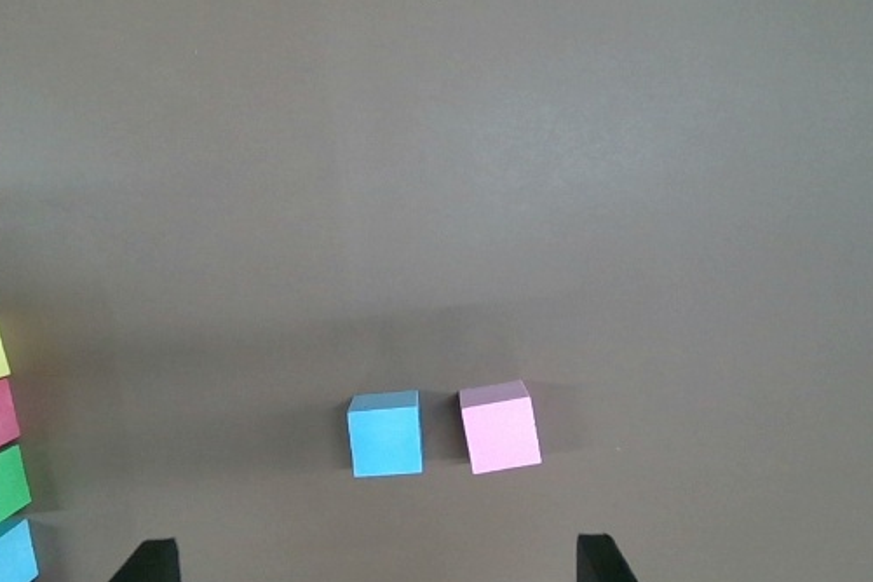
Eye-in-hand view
> How far must you still advance to be level with the blue block at (382, 420) in mm?
416
